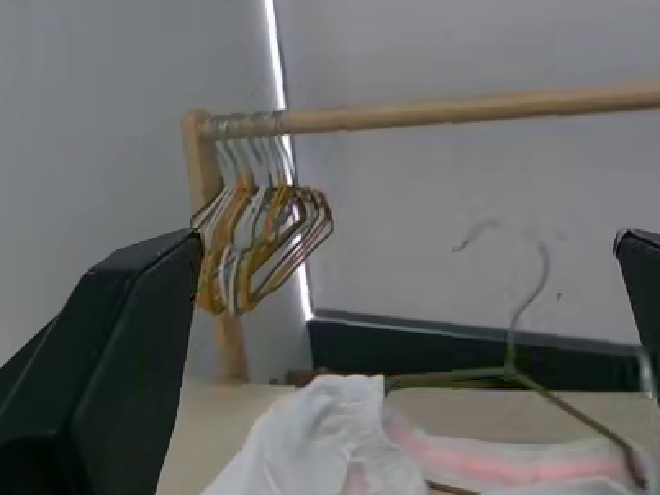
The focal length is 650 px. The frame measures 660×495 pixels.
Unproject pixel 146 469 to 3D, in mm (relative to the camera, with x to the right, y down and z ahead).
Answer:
(-23, 27, 81)

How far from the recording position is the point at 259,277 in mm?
711

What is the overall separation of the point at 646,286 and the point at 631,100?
0.51m

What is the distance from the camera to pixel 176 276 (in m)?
0.09

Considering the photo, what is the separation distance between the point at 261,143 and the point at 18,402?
2.169 feet

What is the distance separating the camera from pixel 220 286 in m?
0.63

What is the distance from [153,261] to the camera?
0.280 ft

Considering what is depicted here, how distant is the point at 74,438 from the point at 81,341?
0.036 feet

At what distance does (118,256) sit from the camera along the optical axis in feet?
0.29

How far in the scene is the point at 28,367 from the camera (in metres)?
0.07

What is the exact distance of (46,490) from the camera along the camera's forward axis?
0.07 m

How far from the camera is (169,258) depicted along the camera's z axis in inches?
3.56

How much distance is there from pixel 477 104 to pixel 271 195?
0.795 ft

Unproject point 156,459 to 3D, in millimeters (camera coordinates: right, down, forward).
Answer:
(-22, 27, 85)

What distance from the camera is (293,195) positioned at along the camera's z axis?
74.6cm

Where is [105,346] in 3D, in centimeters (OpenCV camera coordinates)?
(-2.4, 1.0, 7.0)
